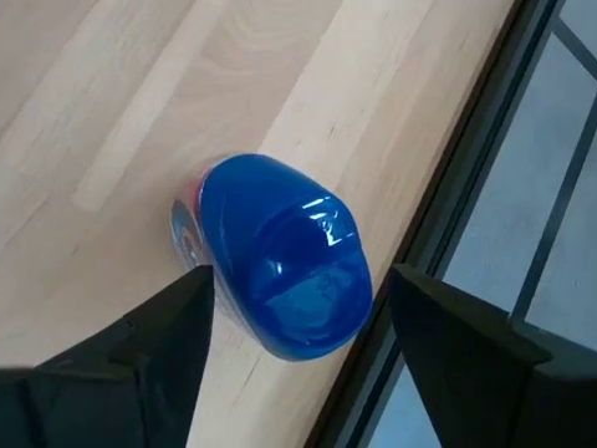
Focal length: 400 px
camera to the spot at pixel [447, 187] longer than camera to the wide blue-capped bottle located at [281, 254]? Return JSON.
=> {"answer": true}
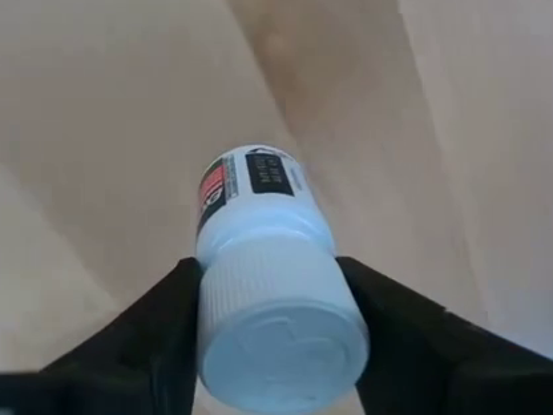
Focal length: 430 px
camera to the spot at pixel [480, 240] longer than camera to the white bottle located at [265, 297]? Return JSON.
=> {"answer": true}
